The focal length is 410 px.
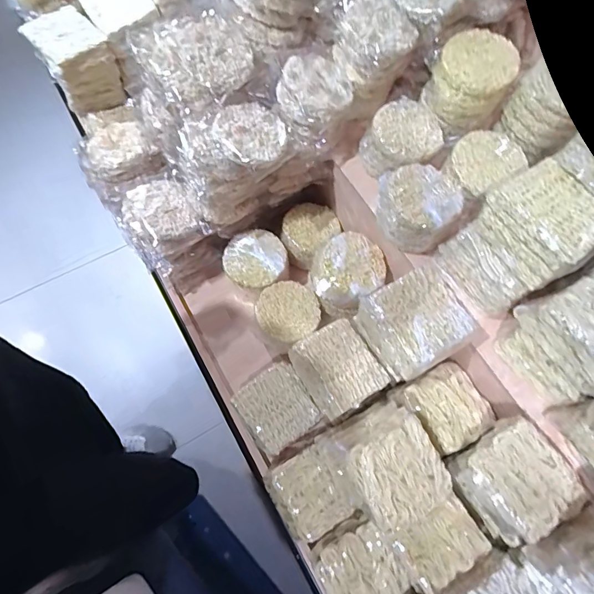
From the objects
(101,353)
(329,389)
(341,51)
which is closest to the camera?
(329,389)

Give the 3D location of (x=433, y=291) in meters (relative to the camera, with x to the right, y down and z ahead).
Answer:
(0.189, -0.008, 0.571)

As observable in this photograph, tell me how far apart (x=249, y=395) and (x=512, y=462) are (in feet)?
1.275

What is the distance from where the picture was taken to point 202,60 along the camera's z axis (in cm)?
61.6

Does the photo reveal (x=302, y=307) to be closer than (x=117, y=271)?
Yes

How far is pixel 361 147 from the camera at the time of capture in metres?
0.695

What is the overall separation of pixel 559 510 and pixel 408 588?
0.795 feet

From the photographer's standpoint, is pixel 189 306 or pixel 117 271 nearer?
pixel 189 306

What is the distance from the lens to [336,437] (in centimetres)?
58.2

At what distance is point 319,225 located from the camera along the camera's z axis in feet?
2.643

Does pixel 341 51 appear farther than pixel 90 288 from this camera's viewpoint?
No

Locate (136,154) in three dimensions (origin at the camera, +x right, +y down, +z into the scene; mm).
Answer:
(-288, -256, 735)

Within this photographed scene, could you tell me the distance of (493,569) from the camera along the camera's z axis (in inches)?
20.85

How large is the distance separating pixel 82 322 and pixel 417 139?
137.9cm

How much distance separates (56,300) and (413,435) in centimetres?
146.8

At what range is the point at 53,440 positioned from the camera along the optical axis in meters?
0.659

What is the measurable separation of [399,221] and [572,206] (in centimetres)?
21.2

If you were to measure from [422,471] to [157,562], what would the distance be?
1.501ft

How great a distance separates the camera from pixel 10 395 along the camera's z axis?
0.644m

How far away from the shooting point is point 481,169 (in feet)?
2.052

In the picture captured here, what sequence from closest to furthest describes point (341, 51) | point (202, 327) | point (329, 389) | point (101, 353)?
point (329, 389) < point (341, 51) < point (202, 327) < point (101, 353)

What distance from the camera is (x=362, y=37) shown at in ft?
2.043

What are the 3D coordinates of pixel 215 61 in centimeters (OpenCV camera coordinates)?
(-12.2, -35.5, 61.7)
